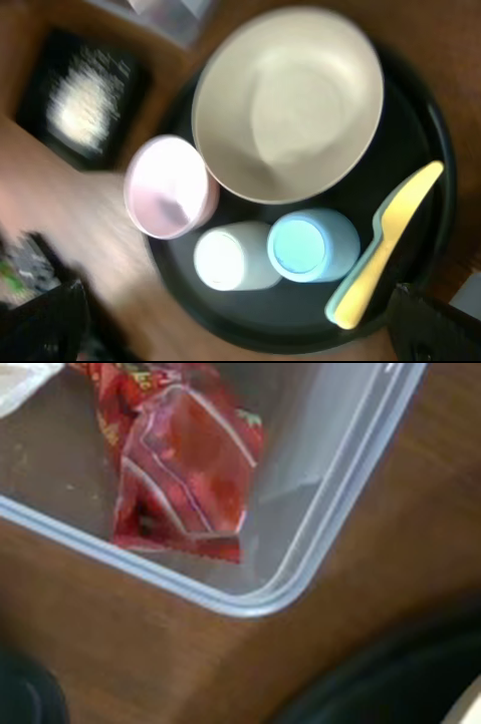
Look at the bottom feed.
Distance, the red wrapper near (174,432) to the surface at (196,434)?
0.7 cm
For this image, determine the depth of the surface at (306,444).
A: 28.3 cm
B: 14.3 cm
A
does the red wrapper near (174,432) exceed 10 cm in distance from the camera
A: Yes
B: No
A
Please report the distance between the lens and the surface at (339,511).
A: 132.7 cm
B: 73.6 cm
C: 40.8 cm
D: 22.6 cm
D
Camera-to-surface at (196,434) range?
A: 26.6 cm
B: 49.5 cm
A
